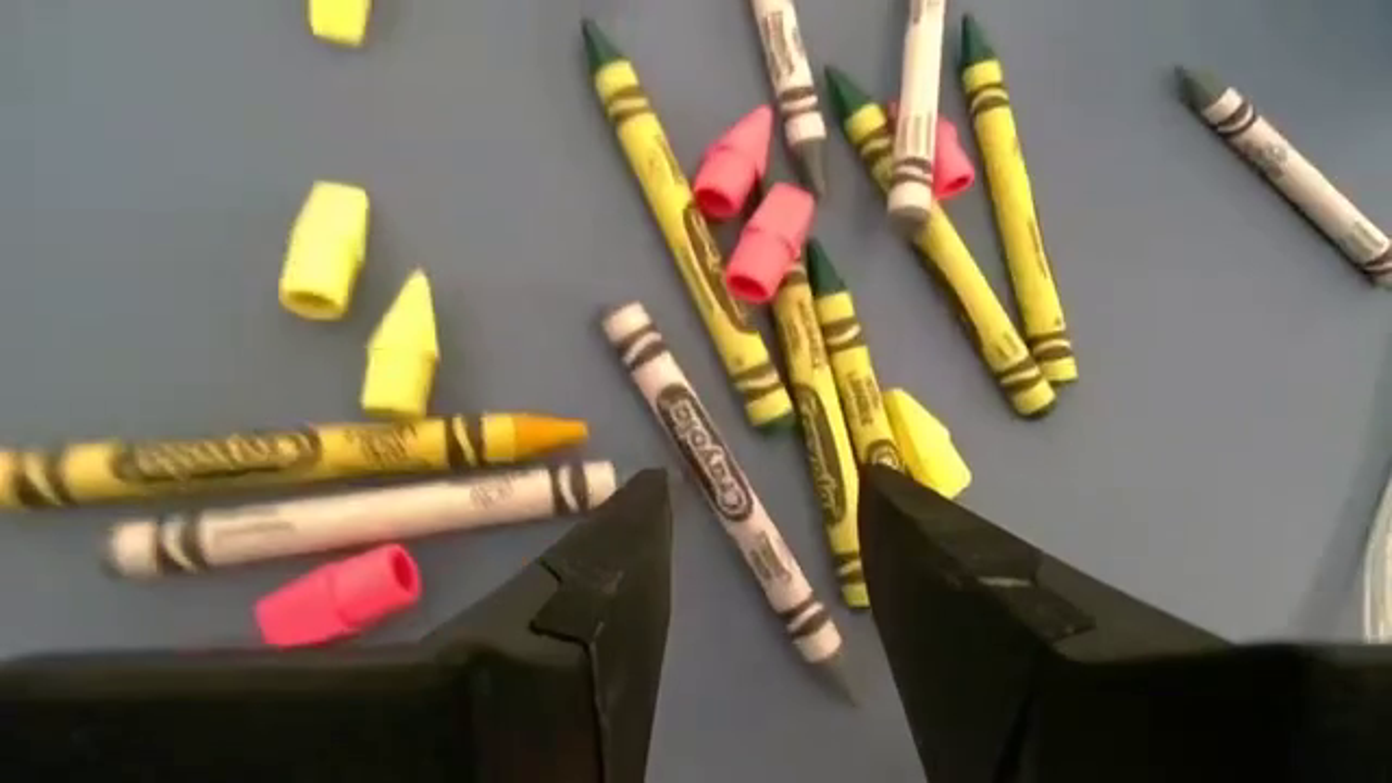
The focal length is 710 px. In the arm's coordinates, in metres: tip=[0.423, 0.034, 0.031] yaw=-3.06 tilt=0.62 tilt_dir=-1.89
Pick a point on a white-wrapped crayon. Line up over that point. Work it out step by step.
White-wrapped crayon: at (718, 479)
Going straight down, the gripper lands at: (713, 518)
Error right in the picture ≈ 0.001 m
Error up in the picture ≈ 0.007 m
Picture right, in the arm's axes = (cos(yaw), sin(yaw)) = (cos(-3.06), sin(-3.06)) = (-0.997, -0.082)
Picture up, in the arm's axes = (-sin(yaw), cos(yaw)) = (0.082, -0.997)
Move = error right × picture right + error up × picture up = 0.001 × (-0.997, -0.082) + 0.007 × (0.082, -0.997) = (0.000, -0.007) m
Goal = tip + move = (0.423, 0.034) + (0.000, -0.007) = (0.423, 0.027) m
Distance to move = √(0.000² + (-0.007)²) = 0.007 m
Lined up already (within 0.02 m)? 0.007 < 0.02, so yes
